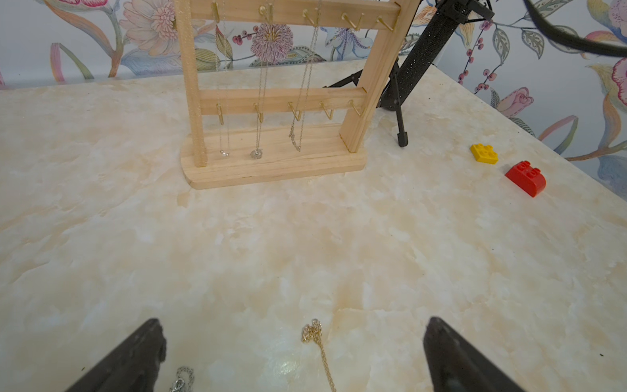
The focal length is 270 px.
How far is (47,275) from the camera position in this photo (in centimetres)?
21.9

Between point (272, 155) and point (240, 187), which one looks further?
point (272, 155)

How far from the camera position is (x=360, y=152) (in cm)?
38.7

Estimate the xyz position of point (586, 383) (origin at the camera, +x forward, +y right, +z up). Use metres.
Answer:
(0.270, 0.248, -0.160)

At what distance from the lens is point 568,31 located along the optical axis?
0.529m

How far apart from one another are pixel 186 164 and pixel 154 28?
26.2 centimetres

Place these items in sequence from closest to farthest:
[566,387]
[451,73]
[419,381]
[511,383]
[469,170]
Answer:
[511,383] < [419,381] < [566,387] < [469,170] < [451,73]

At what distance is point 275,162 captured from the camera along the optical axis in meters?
0.343

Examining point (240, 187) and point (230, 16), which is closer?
point (230, 16)

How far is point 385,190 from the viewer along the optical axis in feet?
1.220

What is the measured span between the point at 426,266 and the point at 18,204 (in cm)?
42.9

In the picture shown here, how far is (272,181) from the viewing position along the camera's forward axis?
0.339m

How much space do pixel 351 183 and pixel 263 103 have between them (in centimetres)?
15.4

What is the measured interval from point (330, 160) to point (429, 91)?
0.354 metres

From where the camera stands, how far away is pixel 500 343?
0.275 metres

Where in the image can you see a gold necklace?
(326,367)

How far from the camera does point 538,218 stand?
0.399 metres

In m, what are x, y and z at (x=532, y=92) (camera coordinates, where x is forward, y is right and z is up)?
(0.602, 0.470, 0.211)
